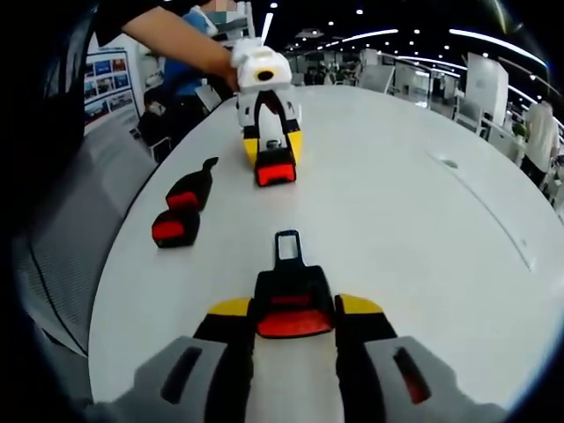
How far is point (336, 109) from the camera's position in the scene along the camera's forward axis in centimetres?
54.0

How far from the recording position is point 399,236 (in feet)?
0.518

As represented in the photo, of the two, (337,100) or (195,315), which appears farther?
(337,100)

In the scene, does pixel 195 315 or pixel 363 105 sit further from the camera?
pixel 363 105

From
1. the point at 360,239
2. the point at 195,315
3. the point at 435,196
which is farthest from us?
the point at 435,196

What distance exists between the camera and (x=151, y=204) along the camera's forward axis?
248 mm

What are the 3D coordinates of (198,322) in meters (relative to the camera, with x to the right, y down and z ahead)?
(-0.072, 0.084, 0.117)

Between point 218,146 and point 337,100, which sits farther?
point 337,100

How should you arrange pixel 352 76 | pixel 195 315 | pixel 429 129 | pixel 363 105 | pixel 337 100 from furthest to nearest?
1. pixel 352 76
2. pixel 337 100
3. pixel 363 105
4. pixel 429 129
5. pixel 195 315

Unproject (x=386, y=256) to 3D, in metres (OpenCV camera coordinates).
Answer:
(0.085, 0.036, 0.144)

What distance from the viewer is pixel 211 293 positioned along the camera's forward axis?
0.136m

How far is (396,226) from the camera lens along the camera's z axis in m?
0.167

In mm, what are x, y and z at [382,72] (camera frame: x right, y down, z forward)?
(740, -1138, 1004)

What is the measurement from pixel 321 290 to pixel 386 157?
0.265 m

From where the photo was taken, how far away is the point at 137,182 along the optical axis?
0.991ft

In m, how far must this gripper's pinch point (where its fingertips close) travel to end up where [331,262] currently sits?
0.045

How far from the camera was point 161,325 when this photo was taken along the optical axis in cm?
11.1

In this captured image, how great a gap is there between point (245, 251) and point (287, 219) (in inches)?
2.13

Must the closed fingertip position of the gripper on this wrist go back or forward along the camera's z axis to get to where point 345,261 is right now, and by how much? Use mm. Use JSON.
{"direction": "forward", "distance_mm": 22}

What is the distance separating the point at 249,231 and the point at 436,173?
30.3cm

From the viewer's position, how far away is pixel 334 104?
617 mm

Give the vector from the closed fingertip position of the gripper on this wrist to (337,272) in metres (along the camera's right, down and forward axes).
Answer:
(0.035, -0.016, 0.016)

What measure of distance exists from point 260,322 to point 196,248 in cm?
11.5

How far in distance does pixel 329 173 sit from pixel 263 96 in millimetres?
159

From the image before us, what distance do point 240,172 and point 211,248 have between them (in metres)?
0.142

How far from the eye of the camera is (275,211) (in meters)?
0.202

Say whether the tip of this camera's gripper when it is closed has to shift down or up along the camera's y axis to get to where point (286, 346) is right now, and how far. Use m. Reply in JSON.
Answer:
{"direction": "down", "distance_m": 0.026}
